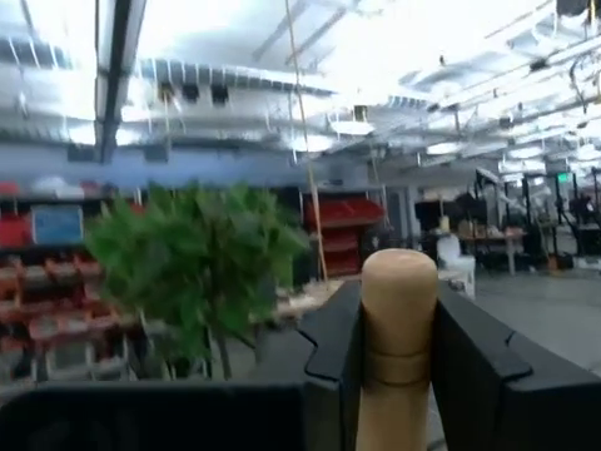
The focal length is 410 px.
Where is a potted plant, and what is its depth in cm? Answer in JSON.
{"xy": [193, 256], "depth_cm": 37.4}
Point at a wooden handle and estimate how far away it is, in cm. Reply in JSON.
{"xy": [400, 271], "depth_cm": 9.0}
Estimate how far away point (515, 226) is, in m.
5.904
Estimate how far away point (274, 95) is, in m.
4.692
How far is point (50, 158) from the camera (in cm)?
409.7
